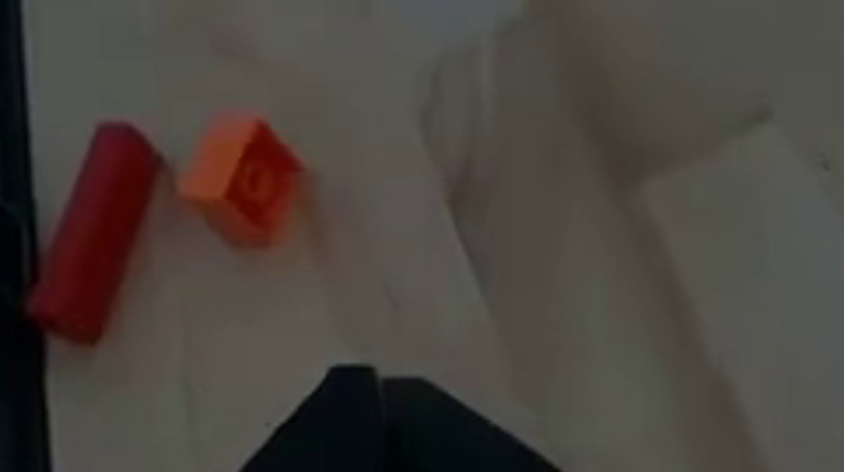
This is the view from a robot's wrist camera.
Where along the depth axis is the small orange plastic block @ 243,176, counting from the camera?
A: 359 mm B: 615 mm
A
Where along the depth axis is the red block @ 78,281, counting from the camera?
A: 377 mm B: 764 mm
A
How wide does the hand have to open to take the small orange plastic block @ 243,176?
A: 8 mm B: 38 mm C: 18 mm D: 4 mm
B
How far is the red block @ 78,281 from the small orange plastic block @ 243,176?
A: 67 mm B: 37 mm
A
